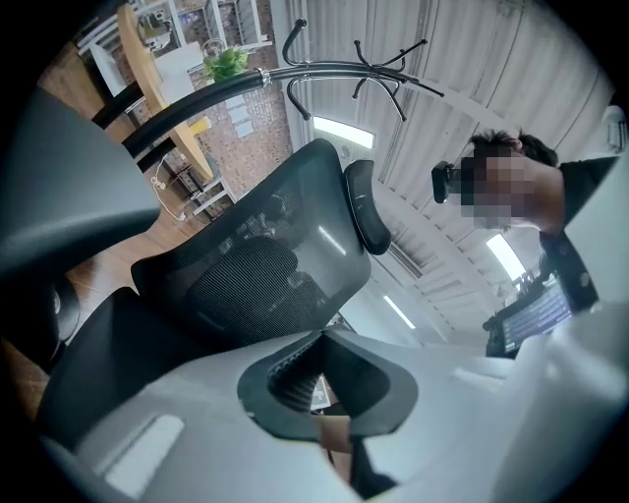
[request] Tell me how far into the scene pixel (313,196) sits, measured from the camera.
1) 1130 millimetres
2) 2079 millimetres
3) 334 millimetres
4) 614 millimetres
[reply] 3) 334 millimetres
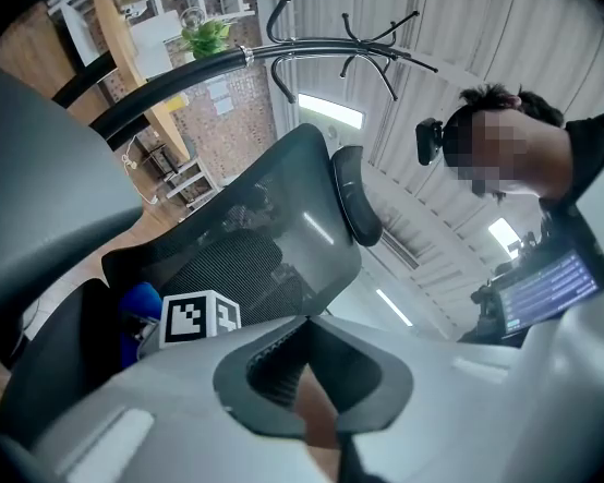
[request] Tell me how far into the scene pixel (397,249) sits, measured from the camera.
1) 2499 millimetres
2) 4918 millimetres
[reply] 1) 2499 millimetres
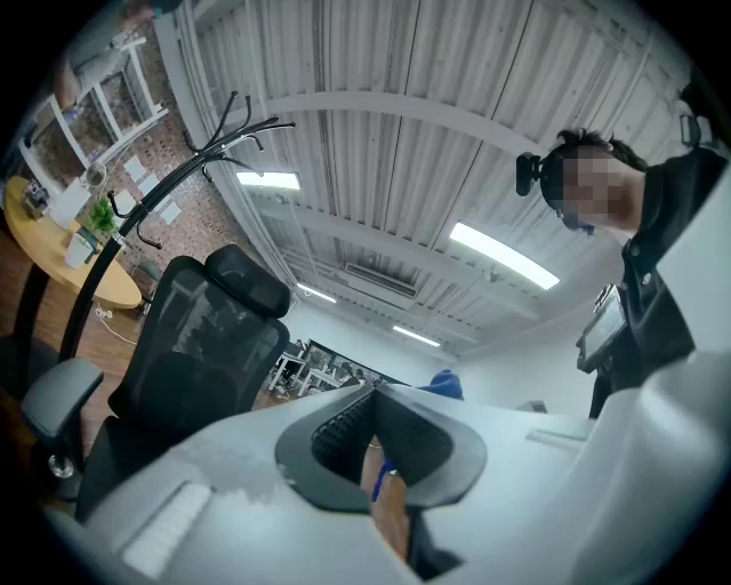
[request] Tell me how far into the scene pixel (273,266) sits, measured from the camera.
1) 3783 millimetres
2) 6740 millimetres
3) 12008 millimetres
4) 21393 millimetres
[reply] 1) 3783 millimetres
